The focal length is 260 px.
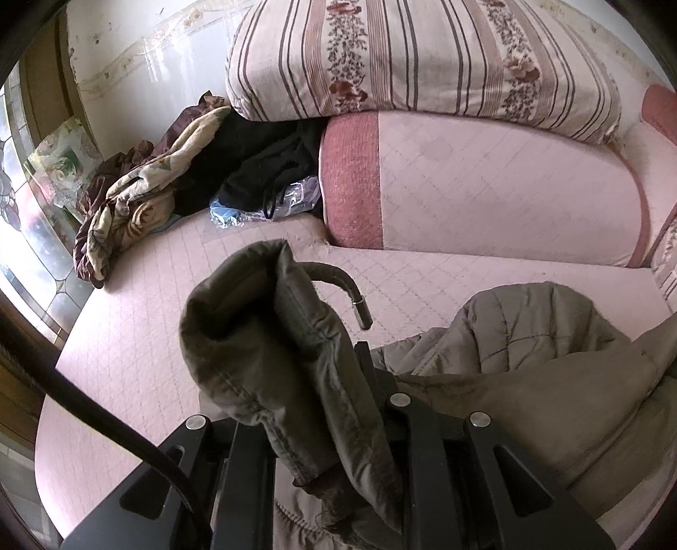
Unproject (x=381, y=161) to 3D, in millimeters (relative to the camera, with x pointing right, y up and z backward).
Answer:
(69, 190, -371)

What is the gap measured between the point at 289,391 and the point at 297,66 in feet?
1.458

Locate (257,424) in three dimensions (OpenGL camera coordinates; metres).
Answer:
(-0.022, -0.040, -0.063)

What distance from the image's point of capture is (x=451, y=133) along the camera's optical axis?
1.117 ft

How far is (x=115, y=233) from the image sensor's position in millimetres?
438

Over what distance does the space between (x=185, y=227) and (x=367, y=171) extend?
401 millimetres

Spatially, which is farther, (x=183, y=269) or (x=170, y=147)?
(x=170, y=147)

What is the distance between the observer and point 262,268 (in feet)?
0.242

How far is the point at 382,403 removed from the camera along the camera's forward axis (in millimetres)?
76

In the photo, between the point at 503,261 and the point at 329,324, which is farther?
the point at 503,261

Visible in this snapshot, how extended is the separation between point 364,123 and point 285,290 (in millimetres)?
413

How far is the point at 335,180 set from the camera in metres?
0.417

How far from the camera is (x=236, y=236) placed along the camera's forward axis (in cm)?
45.1

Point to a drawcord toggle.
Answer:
[363,314]

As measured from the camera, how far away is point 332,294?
1.227 ft

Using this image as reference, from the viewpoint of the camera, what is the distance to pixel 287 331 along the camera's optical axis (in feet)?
0.254

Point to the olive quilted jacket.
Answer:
[529,360]

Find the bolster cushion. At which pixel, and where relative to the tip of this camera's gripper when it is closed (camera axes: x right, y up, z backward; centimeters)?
(487, 186), offset (23.9, 18.8, -21.3)

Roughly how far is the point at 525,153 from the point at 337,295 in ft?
1.315

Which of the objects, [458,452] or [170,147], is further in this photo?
[170,147]
